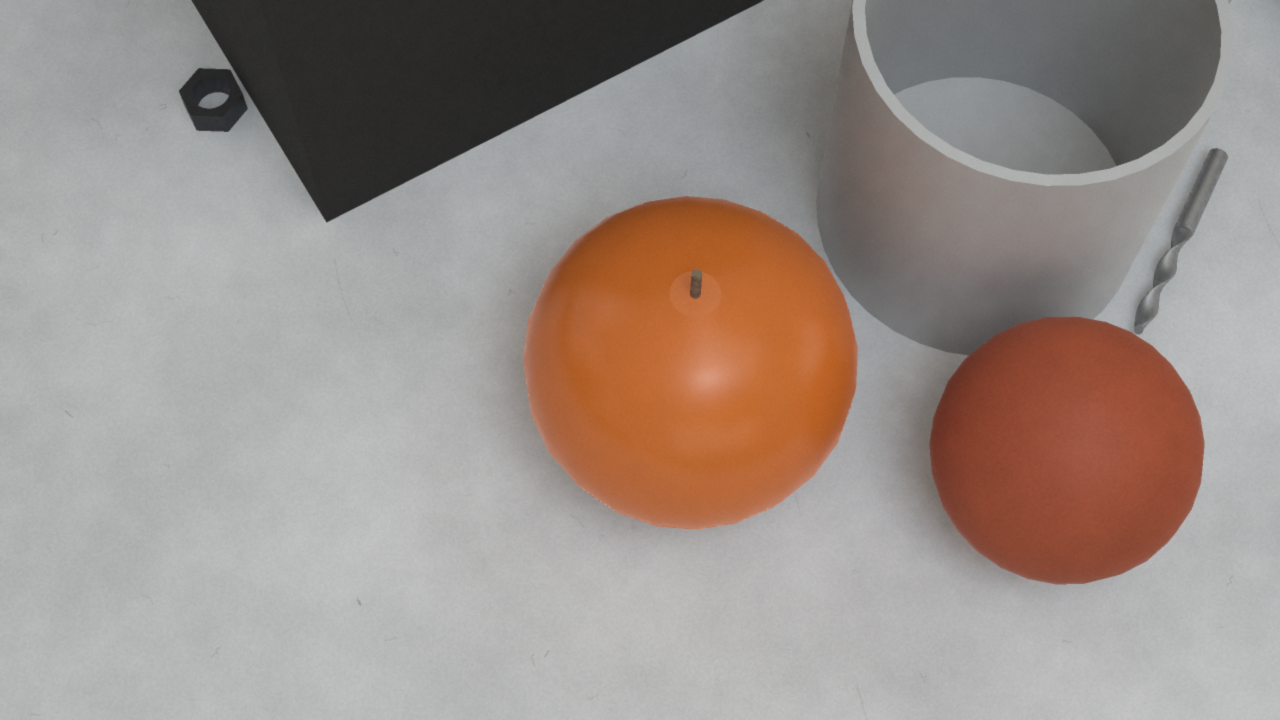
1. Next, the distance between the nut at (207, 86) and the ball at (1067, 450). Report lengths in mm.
269
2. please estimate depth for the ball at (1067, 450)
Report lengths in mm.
438
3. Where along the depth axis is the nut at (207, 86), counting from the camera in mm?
547
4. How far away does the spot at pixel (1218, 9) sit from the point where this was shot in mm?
452
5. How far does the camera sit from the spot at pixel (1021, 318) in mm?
496
